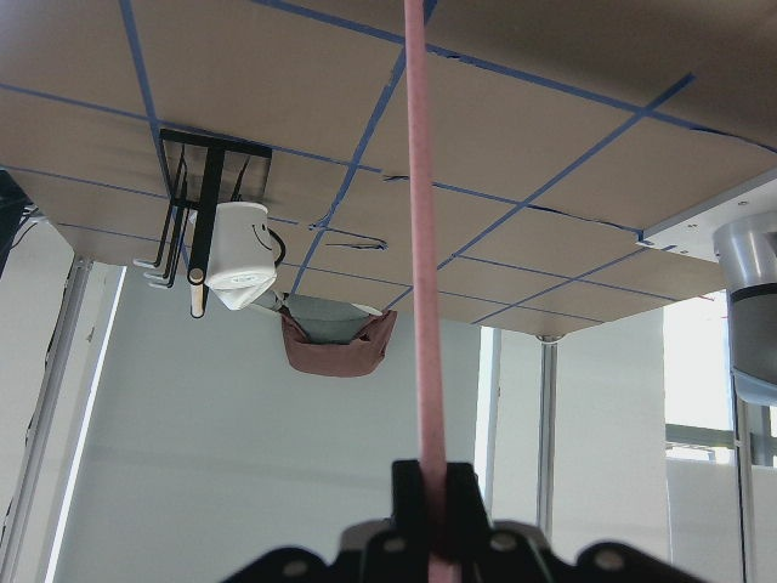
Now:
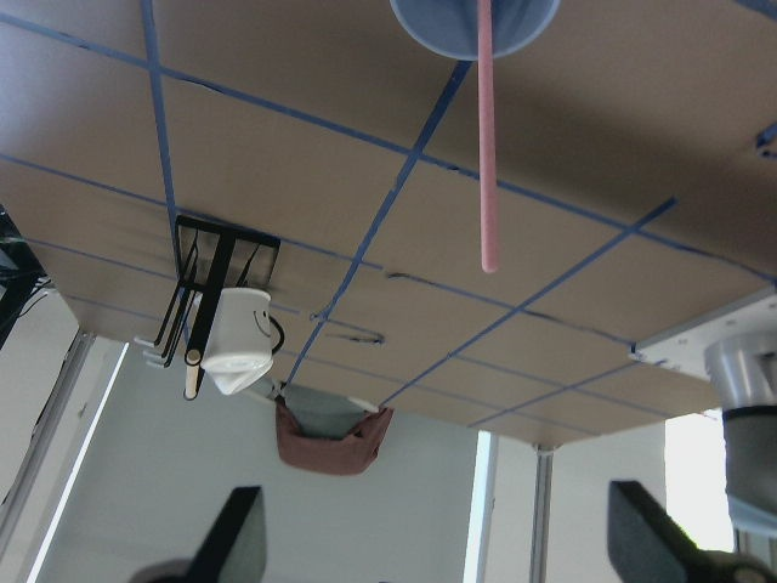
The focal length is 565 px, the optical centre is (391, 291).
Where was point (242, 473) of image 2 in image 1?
[254, 381]
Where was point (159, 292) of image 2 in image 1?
[152, 212]
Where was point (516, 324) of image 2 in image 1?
[521, 220]
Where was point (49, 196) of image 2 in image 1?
[21, 118]
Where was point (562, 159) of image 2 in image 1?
[572, 37]
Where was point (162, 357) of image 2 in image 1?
[163, 278]
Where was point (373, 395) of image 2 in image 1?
[377, 299]
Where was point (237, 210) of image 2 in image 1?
[223, 119]
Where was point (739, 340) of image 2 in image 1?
[750, 221]
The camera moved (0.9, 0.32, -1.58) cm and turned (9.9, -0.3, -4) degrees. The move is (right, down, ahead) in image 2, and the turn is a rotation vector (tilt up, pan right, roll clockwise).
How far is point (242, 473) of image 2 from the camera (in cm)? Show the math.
Match in image 1: (254, 381)
Lens distortion: small
With the camera's turn undone = (254, 381) rotated by (-9.9, 0.3, 4) degrees = (242, 474)
Disparity in y = 474 - 473 = 1 px, too small to triangulate
Depth by eye ≈ 236.9 cm
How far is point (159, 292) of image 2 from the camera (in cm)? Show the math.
Match in image 1: (152, 212)
Lens distortion: small
With the camera's turn undone = (152, 212) rotated by (-9.9, 0.3, 4) degrees = (161, 294)
Disparity in x = 161 - 159 = 2 px, too small to triangulate
Depth by eye ≈ 96.5 cm
